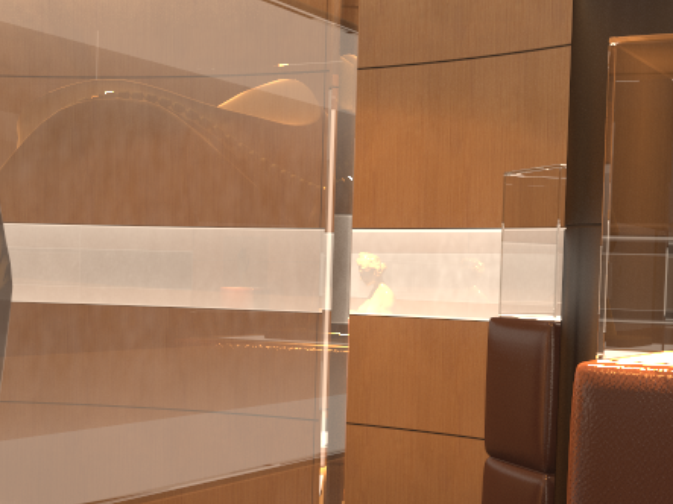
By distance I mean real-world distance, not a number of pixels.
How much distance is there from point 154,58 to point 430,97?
586 centimetres

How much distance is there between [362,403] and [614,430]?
428cm

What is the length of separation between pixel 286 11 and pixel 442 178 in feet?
18.8

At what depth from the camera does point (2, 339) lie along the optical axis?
0.94 feet

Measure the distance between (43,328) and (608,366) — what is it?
73.0 inches

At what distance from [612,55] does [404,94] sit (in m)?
4.13

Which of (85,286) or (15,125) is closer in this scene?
(15,125)

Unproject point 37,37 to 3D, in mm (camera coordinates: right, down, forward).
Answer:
(-66, -47, 295)

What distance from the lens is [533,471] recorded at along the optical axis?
439 centimetres

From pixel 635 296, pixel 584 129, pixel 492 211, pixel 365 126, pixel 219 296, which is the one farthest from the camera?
pixel 365 126

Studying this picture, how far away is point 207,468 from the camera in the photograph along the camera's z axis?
360 mm

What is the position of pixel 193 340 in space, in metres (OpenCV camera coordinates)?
(-0.04, 0.02, 0.35)

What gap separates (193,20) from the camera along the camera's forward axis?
35 centimetres

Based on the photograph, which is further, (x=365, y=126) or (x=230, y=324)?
(x=365, y=126)

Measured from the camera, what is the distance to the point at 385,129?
6.29 m

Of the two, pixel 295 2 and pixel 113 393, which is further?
pixel 295 2

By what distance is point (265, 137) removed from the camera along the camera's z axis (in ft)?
1.26

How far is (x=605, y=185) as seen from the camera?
83.4 inches

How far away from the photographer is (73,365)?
307mm

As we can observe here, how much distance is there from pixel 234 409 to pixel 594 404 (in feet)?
5.81

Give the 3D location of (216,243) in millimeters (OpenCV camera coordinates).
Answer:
(-32, -2, 363)

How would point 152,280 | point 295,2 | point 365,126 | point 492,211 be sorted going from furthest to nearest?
1. point 365,126
2. point 492,211
3. point 295,2
4. point 152,280

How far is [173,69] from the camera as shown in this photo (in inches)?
13.5
